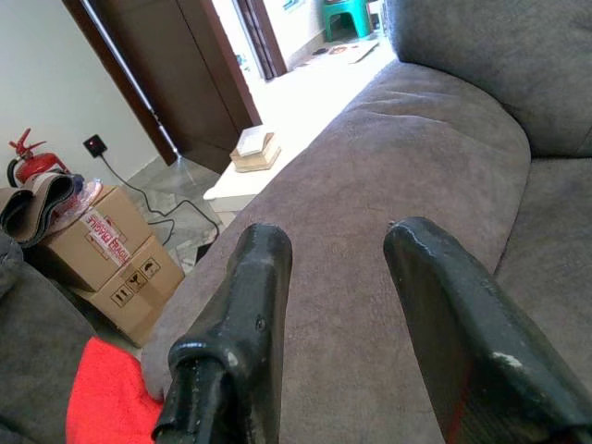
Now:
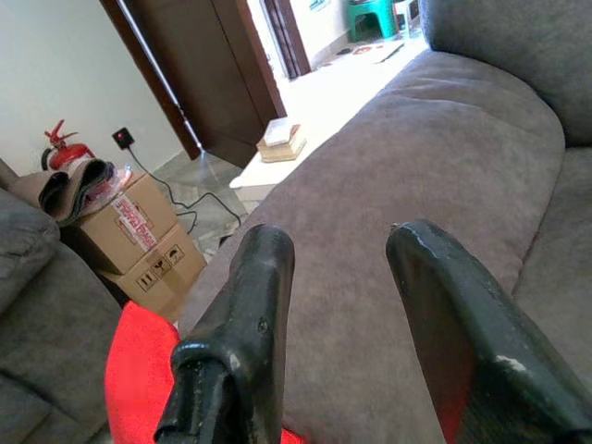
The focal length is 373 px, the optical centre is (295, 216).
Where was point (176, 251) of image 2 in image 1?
[151, 264]
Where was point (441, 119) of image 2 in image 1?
[408, 137]
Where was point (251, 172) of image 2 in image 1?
[225, 182]
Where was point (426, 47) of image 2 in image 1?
[394, 58]
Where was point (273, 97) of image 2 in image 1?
[246, 103]
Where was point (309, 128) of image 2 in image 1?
[284, 135]
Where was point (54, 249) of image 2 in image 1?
[16, 274]
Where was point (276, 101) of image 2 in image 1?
[249, 107]
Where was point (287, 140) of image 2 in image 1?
[260, 149]
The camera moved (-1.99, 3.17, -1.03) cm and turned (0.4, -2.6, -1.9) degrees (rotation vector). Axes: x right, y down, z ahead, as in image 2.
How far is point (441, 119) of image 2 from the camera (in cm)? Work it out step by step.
In image 1: (408, 137)
Lens distortion: small
With the camera's turn undone = (408, 137) rotated by (-0.4, 2.6, 1.9) degrees = (429, 143)
Disparity in y = 143 - 119 = 24 px
Pixels from centre = 143 - 216 = -73 px
Depth = (focal length * move down - pixels from centre * move ahead) / disparity = (373 * 3.17 - (-73) * (-1.03)) / 24 = (1182.41 - 75.19) / 24 = 1107.22 / 24 = 46.1 cm
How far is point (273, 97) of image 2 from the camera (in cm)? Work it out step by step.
In image 1: (246, 103)
Lens distortion: small
With the camera's turn undone = (246, 103) rotated by (-0.4, 2.6, 1.9) degrees = (267, 105)
Disparity in y = 105 - 97 = 8 px, too small to triangulate
Depth ~ 118.0 cm
